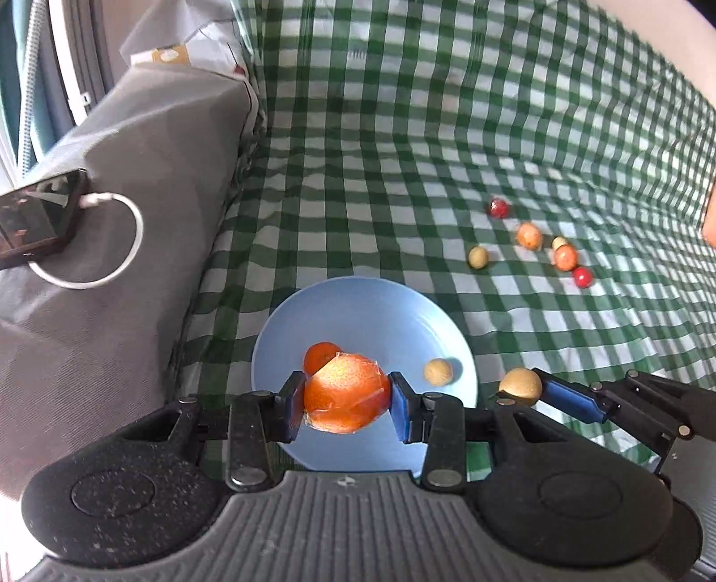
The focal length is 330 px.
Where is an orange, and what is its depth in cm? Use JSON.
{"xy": [347, 395], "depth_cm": 12.1}
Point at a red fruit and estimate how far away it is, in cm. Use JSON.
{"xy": [582, 276], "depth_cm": 39.9}
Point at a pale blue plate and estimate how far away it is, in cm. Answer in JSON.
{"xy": [381, 320], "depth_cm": 32.8}
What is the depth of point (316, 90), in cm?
49.5
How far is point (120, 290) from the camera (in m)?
0.184
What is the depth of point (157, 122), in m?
0.246
